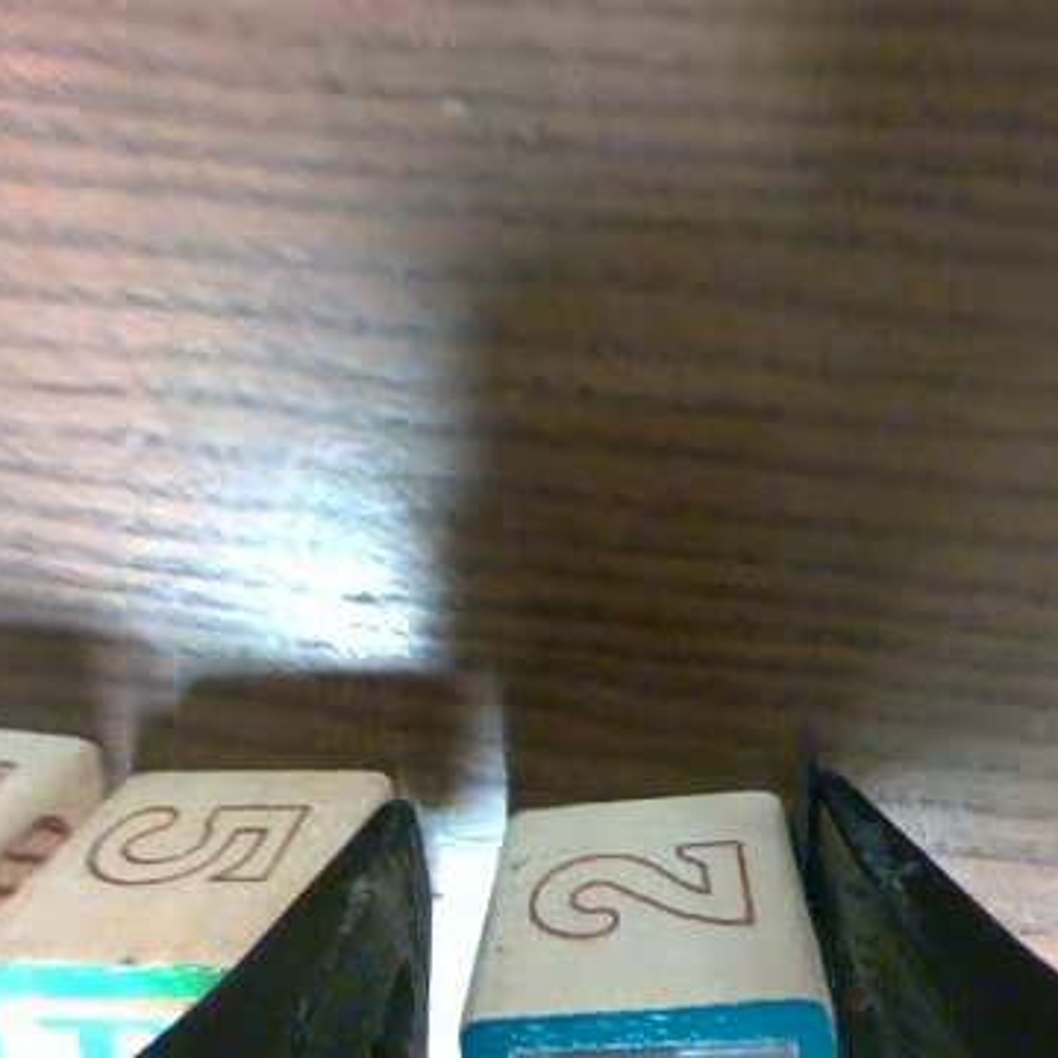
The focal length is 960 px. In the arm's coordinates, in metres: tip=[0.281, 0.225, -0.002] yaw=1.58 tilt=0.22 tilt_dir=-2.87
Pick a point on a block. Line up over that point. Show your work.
Block: at (645, 944)
Spot straight below the gripper: (584, 875)
Gap right in the image ≈ 0.006 m
Gap up in the image ≈ 0.003 m
Image right, in the arm's axes = (cos(yaw), sin(yaw)) = (cos(1.58), sin(1.58)) = (-0.009, 1.000)
Image up, in the arm's axes = (-sin(yaw), cos(yaw)) = (-1.000, -0.009)
Move = gap right * image right + gap up * image up = 0.006 * (-0.009, 1.000) + 0.003 * (-1.000, -0.009) = (-0.003, 0.006) m
New position = tip + move = (0.281, 0.225) + (-0.003, 0.006) = (0.278, 0.231) m
Distance to move = sqrt((-0.003)^2 + 0.006^2) = 0.007 m
Already lined up (within 0.02 m)? 0.007 < 0.02, so yes
